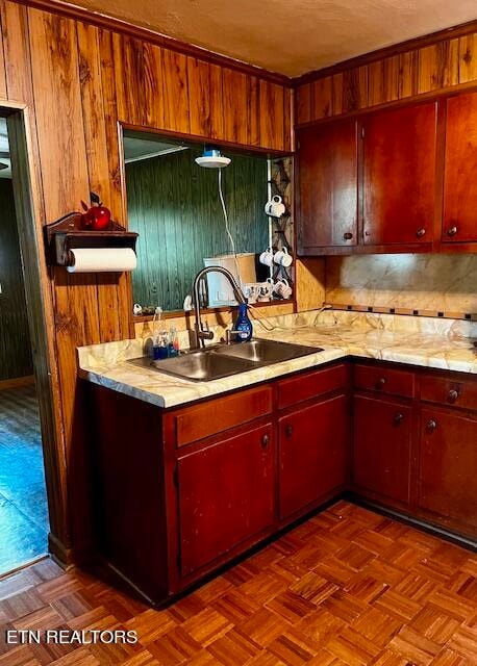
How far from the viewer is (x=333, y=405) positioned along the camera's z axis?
8.23 feet

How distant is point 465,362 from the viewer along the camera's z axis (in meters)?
2.12

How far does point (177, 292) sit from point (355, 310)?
3.65 ft

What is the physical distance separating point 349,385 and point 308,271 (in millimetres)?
901

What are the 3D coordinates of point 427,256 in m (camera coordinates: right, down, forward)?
(1.04, -0.42, 2.77)

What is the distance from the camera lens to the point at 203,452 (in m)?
1.93

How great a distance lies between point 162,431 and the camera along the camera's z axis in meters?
1.80

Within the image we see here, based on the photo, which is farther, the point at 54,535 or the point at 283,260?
the point at 283,260

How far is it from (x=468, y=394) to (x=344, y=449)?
72 centimetres

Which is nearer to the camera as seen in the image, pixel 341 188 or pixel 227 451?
pixel 227 451

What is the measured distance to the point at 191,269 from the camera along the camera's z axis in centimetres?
298

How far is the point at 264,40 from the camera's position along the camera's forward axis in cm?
235

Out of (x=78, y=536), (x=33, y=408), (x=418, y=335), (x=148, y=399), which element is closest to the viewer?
(x=148, y=399)

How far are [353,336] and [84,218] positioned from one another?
1544mm

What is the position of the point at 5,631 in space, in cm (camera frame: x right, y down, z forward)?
(-86, 110, 186)

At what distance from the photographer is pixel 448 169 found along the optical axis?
236 centimetres

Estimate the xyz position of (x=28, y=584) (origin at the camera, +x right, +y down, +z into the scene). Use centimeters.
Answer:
(-88, 105, 212)

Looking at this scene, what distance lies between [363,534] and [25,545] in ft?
5.27

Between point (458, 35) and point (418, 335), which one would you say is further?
point (418, 335)

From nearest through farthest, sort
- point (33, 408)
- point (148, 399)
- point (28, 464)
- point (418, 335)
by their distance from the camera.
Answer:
point (148, 399)
point (418, 335)
point (28, 464)
point (33, 408)

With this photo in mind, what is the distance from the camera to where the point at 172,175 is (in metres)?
2.82

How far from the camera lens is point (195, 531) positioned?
194cm

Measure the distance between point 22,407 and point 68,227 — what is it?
3.07 m
